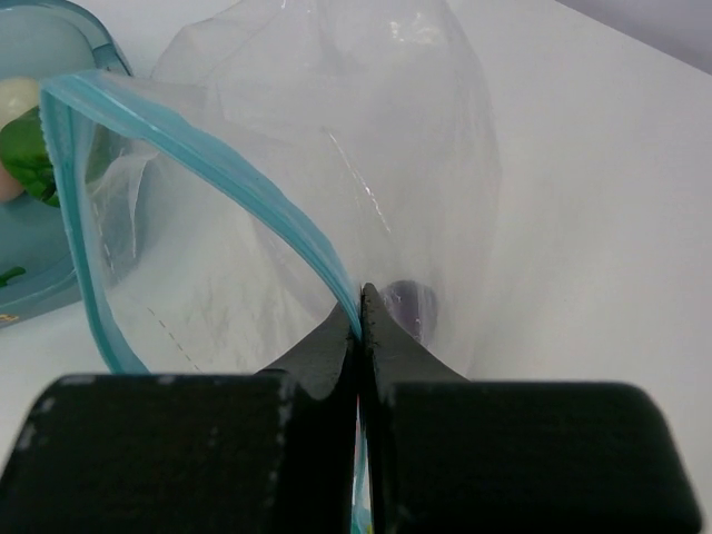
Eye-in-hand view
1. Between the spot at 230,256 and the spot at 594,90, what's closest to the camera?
The spot at 230,256
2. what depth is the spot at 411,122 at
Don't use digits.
Sixteen inches
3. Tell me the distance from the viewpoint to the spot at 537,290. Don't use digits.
Fourteen inches
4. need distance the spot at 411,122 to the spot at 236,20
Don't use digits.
Eight inches
